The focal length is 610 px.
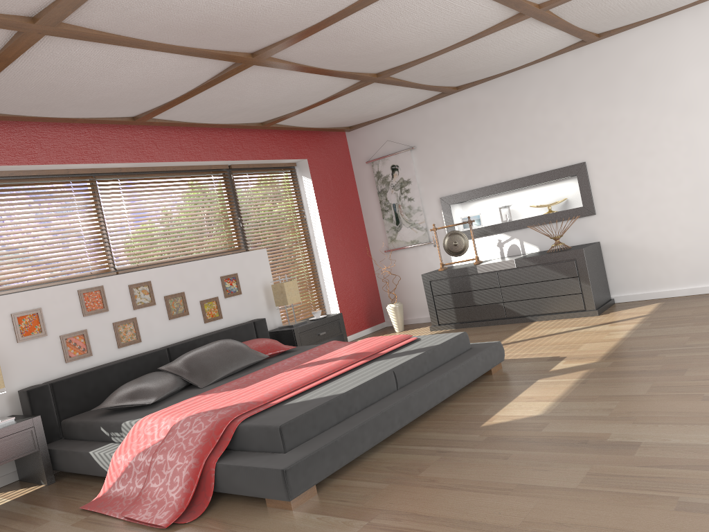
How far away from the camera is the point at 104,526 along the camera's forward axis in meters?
2.85

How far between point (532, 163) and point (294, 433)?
4278 millimetres

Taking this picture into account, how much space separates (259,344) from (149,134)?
2.06 metres

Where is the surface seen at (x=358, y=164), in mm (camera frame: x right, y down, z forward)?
(46, -1224, 7411)

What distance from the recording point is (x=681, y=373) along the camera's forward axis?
3.32 metres

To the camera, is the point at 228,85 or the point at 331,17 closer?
the point at 331,17

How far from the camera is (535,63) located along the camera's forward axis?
574cm

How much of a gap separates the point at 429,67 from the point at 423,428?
10.1ft

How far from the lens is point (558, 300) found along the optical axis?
5601 mm

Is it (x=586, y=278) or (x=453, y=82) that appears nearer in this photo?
(x=586, y=278)

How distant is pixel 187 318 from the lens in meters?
5.20

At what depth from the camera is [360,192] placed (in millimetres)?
7459

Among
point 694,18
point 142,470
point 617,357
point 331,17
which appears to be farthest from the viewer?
point 694,18

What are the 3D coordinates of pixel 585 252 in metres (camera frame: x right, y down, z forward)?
(2.04, -0.12, 5.42)

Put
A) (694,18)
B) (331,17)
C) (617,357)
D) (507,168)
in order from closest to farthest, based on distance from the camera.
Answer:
(331,17), (617,357), (694,18), (507,168)

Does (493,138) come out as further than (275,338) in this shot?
Yes

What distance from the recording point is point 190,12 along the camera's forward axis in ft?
9.95

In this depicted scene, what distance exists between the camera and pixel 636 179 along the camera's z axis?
5.57m

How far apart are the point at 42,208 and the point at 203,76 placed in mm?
1715

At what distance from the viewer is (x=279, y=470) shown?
257 centimetres

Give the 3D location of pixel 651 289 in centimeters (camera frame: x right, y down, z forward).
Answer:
(273, 22, 563)

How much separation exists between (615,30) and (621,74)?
447mm

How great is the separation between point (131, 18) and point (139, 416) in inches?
87.1
